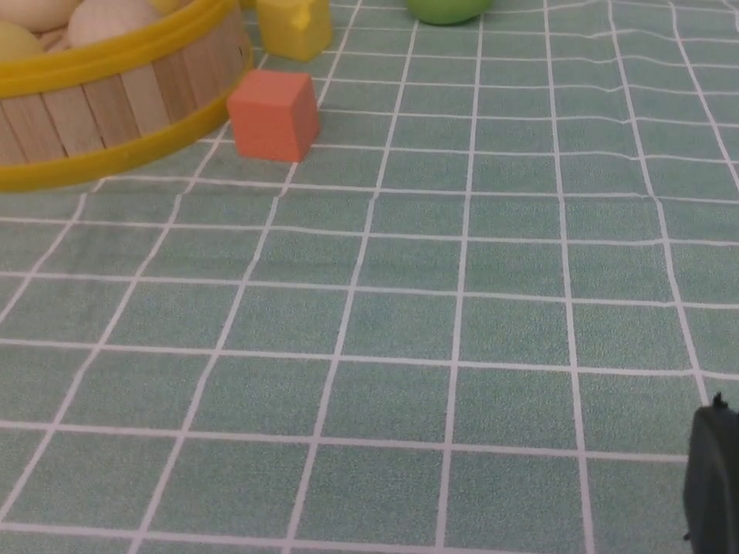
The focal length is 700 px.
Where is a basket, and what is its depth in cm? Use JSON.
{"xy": [72, 114], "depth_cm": 35.0}
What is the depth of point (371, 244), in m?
0.324
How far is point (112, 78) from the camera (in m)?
0.351
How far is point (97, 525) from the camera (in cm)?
23.1
